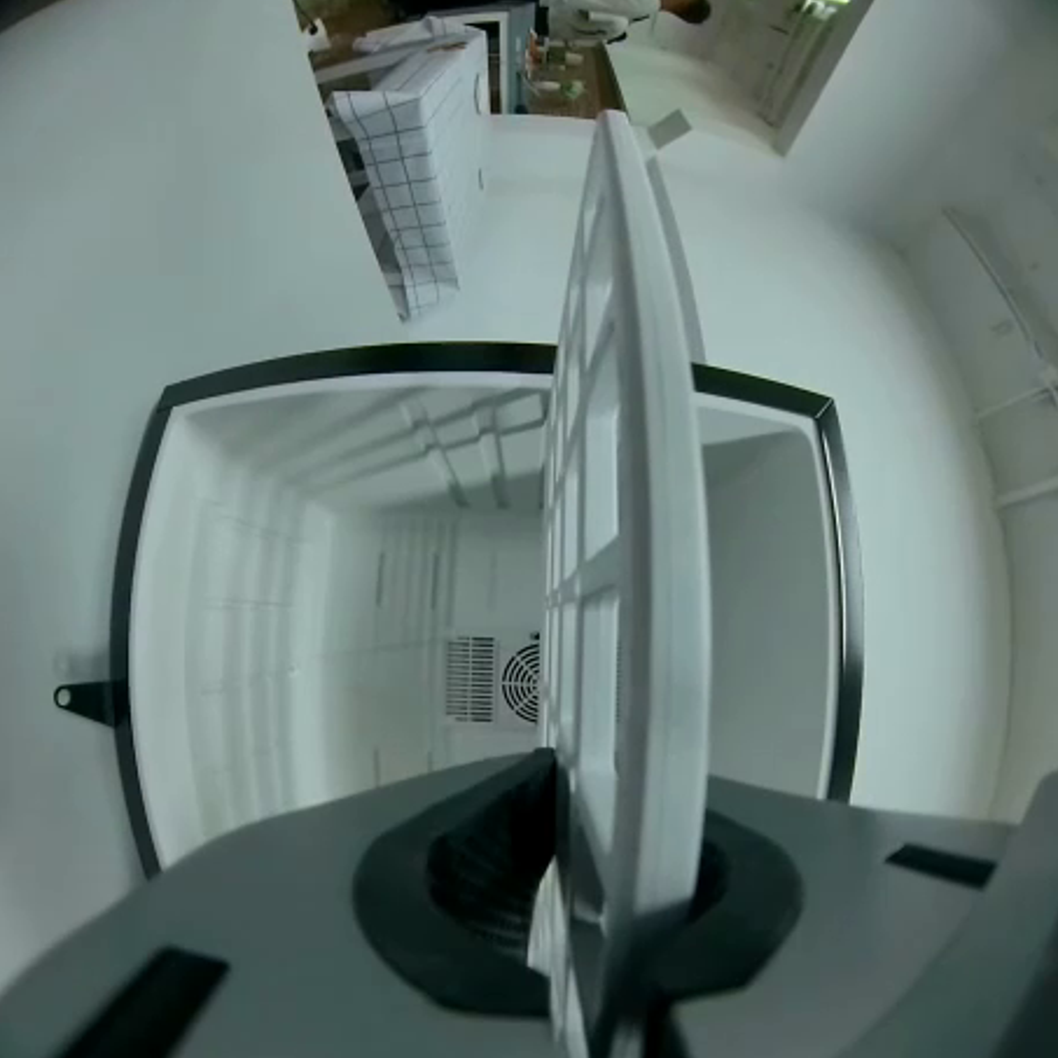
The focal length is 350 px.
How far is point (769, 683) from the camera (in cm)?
21.1
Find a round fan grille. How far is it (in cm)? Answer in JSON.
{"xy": [519, 680], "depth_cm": 34.9}
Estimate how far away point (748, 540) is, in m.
0.237
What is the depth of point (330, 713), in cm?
33.0
